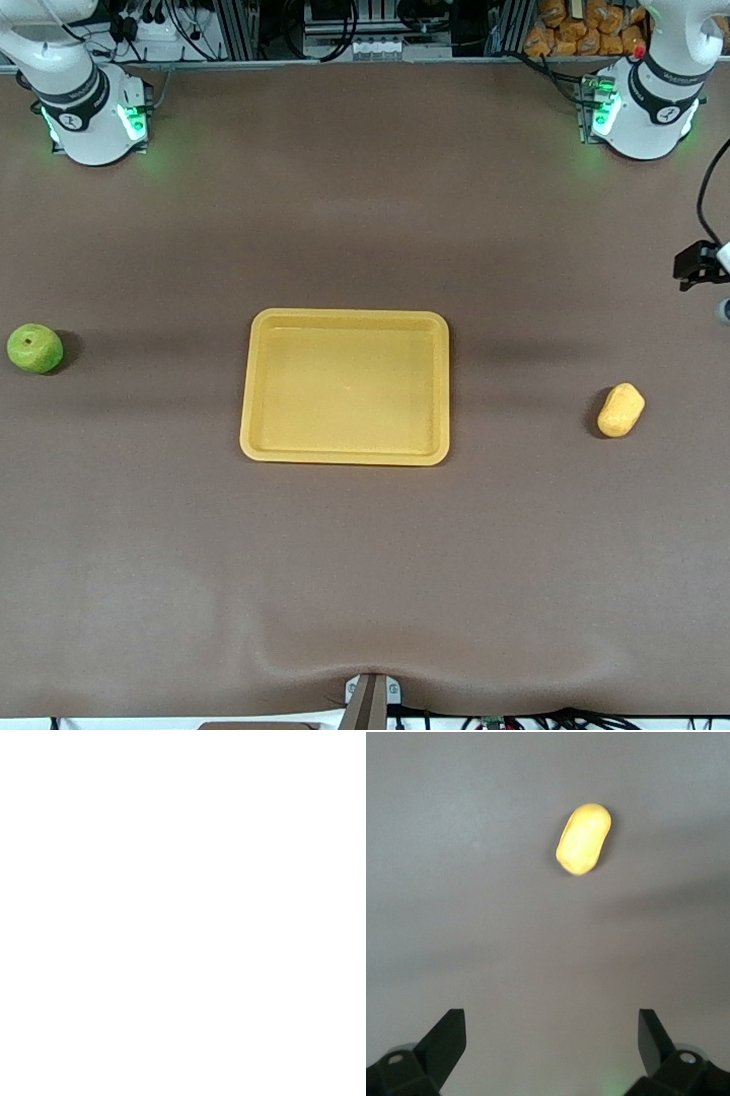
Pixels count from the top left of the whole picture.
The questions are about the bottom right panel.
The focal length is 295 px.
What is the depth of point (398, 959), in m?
0.49
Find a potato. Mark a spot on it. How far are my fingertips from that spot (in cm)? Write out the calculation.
Where the fingertips would meet: at (552, 1028), depth ≈ 16.4 cm
Potato: at (583, 838), depth ≈ 37.9 cm
Ahead = object depth - fingertip depth = 37.9 - 16.4 = 21.5 cm
Right of the fingertips ≈ 2.7 cm
Down from the fingertips ≈ -16.4 cm
Straight-line distance = √(ahead² + right² + down²) = √(21.5² + 2.7² + (-16.4)²) = 27.2 cm
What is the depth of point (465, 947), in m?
0.48
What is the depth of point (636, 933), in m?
0.45
